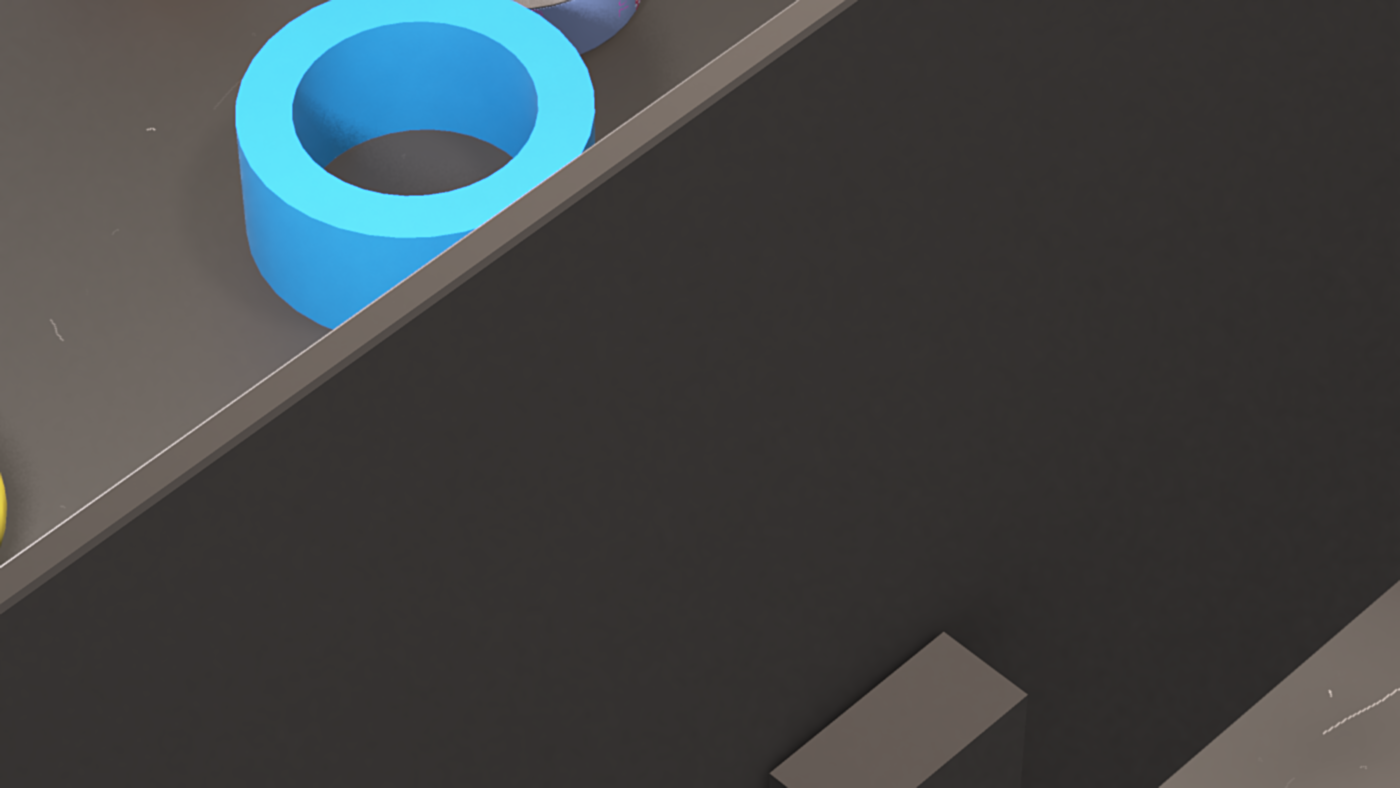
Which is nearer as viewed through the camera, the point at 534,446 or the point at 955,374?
the point at 534,446

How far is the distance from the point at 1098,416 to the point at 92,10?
61.8 cm

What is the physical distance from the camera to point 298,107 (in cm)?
154.4

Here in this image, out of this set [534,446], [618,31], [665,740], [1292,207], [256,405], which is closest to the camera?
[256,405]

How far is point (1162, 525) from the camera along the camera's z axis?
1.157 meters

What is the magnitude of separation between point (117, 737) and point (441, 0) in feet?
2.348

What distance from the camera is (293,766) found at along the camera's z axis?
92.3cm

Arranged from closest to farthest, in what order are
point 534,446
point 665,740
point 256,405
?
1. point 256,405
2. point 534,446
3. point 665,740

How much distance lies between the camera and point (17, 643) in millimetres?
833

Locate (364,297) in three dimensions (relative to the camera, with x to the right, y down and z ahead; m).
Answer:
(-0.102, -0.029, 1.518)

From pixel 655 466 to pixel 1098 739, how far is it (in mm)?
268

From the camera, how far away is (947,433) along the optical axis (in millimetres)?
1048

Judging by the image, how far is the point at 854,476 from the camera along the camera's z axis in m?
1.027

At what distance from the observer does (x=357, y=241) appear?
4.921 ft

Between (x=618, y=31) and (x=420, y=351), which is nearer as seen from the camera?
(x=420, y=351)

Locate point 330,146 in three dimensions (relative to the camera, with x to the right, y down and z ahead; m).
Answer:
(-0.117, -0.079, 1.579)

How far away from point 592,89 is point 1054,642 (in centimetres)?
43.3

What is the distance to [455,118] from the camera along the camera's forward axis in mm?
1587

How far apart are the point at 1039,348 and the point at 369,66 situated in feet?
1.792

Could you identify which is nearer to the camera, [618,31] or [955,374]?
[955,374]

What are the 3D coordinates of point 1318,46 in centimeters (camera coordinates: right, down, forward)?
(13.4, -7.5, 107.8)

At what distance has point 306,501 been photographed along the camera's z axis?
87.6 cm

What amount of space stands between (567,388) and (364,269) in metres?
0.594
